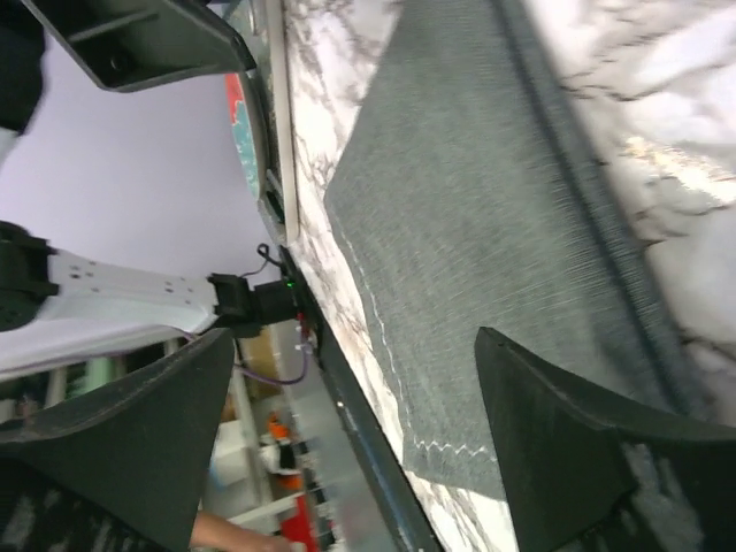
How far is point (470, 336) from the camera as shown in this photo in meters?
0.240

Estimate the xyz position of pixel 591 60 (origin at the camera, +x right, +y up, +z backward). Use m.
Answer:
(0.069, 0.068, -0.140)

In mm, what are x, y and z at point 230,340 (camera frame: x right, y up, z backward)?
(-46, -20, -147)

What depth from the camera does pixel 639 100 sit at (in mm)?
128

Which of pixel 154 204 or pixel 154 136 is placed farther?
pixel 154 204

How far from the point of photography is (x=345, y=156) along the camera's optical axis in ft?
1.101

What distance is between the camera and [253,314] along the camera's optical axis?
0.646 meters

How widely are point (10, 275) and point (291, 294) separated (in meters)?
0.333

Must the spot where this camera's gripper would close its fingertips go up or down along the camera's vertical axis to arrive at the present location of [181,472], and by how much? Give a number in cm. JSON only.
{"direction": "down", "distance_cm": 2.7}

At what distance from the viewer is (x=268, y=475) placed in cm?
224.0

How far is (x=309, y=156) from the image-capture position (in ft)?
1.533

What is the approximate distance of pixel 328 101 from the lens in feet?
1.238

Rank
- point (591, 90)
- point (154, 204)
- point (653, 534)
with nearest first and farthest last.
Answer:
point (653, 534)
point (591, 90)
point (154, 204)

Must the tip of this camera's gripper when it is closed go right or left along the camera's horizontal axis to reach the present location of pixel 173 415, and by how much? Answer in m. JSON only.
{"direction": "left", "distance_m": 0.040}

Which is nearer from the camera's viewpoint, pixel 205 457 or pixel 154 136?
pixel 205 457

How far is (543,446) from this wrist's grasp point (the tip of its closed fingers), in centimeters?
7.2

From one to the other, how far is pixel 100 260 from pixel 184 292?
35.9 cm

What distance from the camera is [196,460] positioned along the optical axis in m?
0.117

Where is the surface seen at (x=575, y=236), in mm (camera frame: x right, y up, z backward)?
(73, 15, -162)

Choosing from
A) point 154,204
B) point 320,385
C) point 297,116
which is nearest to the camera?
point 297,116

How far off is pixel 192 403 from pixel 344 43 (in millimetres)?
285

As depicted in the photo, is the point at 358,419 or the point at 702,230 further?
the point at 358,419

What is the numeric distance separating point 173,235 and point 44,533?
0.859m

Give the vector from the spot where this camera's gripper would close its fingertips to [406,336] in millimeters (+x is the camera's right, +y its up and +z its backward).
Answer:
(31, -21, -168)

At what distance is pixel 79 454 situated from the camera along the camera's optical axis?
2.83 inches

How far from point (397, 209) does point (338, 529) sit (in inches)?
32.38

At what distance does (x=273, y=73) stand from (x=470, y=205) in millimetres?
345
